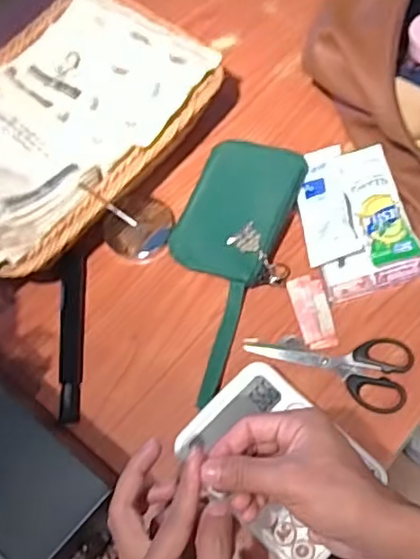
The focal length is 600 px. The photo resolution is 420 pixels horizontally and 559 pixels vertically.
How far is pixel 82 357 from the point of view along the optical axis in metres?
0.563

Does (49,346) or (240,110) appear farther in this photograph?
(240,110)

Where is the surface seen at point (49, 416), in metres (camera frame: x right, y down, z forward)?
(-0.136, 0.120, 0.526)

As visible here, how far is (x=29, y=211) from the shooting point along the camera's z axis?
545 mm

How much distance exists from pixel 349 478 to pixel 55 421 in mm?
285

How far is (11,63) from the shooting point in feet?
2.049

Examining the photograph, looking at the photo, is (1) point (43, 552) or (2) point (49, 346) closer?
(1) point (43, 552)

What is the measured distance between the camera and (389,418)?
49.4 cm

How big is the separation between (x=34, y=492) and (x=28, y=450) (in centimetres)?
3.1

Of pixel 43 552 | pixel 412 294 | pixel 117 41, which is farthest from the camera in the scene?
pixel 117 41

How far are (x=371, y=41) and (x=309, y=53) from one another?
0.066 m

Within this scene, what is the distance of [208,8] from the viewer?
721mm

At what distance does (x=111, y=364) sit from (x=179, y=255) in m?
0.120

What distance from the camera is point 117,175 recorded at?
0.568 meters

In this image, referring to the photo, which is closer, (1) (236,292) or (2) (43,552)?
(2) (43,552)

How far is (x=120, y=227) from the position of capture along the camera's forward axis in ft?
2.066

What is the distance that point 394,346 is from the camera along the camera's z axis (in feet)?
1.705

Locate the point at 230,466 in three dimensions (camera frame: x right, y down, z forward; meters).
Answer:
(0.013, 0.116, 0.359)

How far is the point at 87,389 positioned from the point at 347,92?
0.357m

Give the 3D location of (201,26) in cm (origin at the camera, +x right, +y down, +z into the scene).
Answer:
(-0.4, -27.3, 71.1)

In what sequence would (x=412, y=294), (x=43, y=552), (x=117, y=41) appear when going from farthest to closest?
(x=117, y=41) → (x=412, y=294) → (x=43, y=552)

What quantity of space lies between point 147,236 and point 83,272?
8.6 centimetres

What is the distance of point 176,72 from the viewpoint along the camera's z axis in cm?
59.2
